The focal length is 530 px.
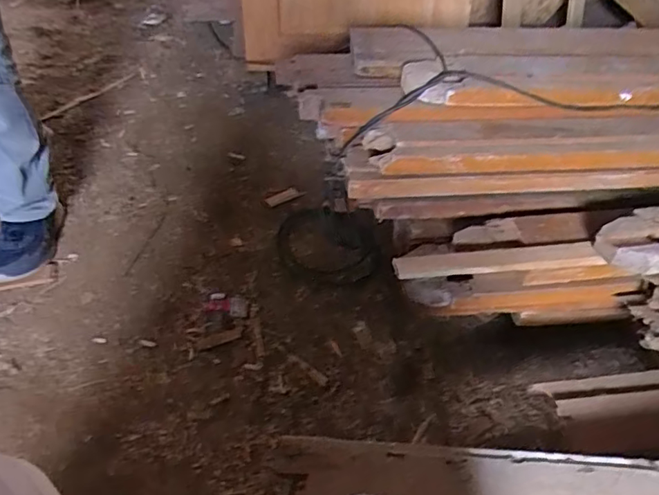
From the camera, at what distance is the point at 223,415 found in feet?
3.144

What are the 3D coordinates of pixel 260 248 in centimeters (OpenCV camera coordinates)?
(-15.8, 0.3, 122.5)

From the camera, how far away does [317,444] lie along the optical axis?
758 millimetres

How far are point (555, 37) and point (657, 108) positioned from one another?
0.232 metres

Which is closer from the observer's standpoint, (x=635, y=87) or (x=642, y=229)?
(x=642, y=229)

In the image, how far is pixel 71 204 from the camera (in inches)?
53.87

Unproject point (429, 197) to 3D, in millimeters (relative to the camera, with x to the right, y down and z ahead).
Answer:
(183, -91, 972)

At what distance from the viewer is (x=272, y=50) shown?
1647 millimetres

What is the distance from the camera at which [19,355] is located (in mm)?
1043

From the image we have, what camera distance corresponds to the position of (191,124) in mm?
1576

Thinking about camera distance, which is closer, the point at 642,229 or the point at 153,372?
the point at 642,229

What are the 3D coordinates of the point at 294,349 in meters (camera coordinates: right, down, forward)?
(-0.068, 0.202, 1.055)

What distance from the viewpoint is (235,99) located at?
64.94 inches

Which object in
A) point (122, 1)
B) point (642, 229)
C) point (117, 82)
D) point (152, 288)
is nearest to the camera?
point (642, 229)

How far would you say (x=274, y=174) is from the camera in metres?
1.401

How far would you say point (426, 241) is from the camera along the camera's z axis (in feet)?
3.284

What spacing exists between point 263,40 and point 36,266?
0.960 m

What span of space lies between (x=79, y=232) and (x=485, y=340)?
96.4 centimetres

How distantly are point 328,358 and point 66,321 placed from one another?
1.784 feet

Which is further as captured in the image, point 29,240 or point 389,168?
point 29,240

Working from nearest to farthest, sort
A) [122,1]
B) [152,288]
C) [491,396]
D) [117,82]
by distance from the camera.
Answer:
[491,396], [152,288], [117,82], [122,1]

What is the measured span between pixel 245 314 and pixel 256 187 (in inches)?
15.50

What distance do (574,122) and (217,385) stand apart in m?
0.821
